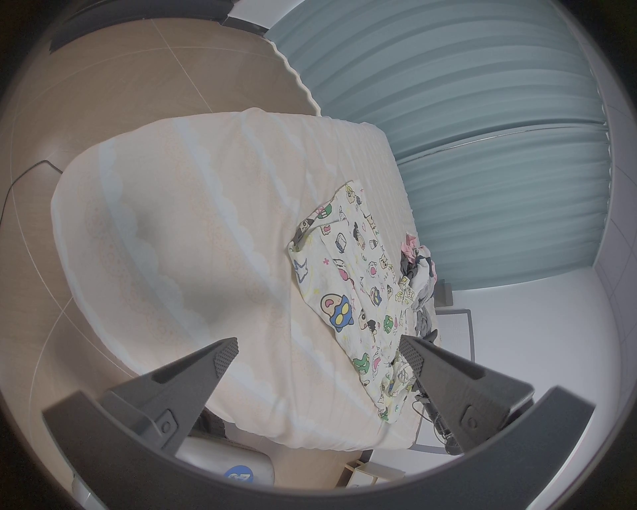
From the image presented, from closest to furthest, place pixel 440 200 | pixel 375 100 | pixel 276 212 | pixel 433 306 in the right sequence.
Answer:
1. pixel 276 212
2. pixel 375 100
3. pixel 440 200
4. pixel 433 306

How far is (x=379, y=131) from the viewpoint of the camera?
91.2 cm

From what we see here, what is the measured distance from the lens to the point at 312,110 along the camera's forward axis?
1.196 metres

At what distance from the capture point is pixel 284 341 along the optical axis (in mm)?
158

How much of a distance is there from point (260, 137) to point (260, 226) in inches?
4.74

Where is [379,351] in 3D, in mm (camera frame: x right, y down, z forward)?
(124, 197, 310)

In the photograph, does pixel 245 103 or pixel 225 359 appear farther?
pixel 245 103

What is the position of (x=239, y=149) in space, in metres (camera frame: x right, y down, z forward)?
(-0.084, -0.114, 0.158)

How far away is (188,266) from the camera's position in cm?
10.8

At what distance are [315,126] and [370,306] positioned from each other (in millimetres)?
378

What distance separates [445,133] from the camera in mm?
934

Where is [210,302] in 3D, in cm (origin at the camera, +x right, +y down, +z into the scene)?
(-8.3, 3.7, 11.6)

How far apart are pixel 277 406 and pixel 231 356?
0.358ft

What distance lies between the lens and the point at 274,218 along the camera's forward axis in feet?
0.595

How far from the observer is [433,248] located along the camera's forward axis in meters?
1.598

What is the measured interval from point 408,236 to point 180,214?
0.923 meters

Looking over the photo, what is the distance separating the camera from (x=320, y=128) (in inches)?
12.42

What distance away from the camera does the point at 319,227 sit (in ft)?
0.750

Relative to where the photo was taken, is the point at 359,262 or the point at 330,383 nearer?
the point at 330,383

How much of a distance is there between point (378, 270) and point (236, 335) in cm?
36.2

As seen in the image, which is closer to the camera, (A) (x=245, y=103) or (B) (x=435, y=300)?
(A) (x=245, y=103)

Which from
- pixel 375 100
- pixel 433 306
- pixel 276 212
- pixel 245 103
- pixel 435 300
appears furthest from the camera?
pixel 435 300

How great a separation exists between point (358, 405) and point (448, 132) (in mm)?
1642
